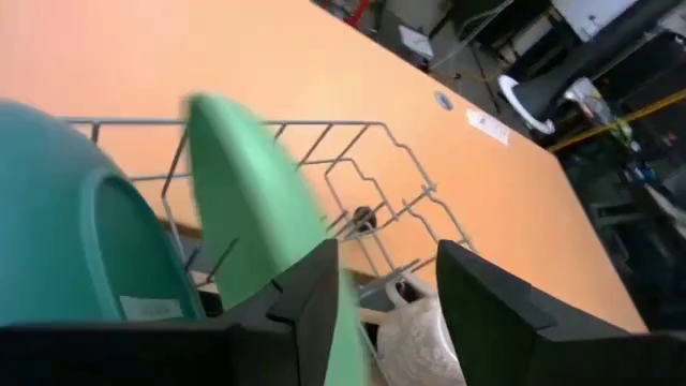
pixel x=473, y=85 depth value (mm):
3439
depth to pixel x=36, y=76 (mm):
387
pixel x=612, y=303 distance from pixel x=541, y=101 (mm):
1215
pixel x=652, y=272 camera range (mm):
2272
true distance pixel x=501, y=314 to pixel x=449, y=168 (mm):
779
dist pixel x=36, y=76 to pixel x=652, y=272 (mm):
3099
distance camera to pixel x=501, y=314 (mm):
66
